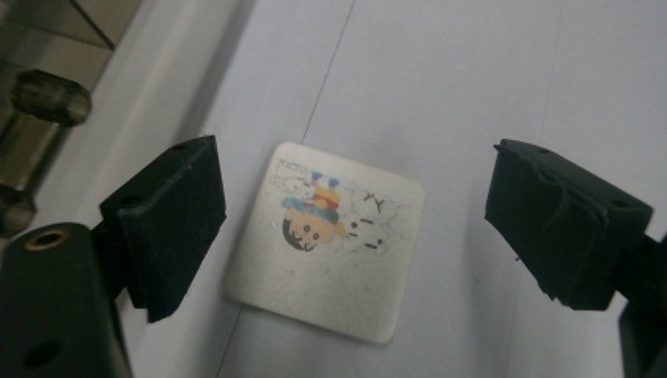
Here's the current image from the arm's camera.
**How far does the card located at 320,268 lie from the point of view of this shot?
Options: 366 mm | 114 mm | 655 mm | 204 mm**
114 mm

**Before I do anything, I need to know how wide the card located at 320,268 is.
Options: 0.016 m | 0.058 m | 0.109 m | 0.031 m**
0.058 m

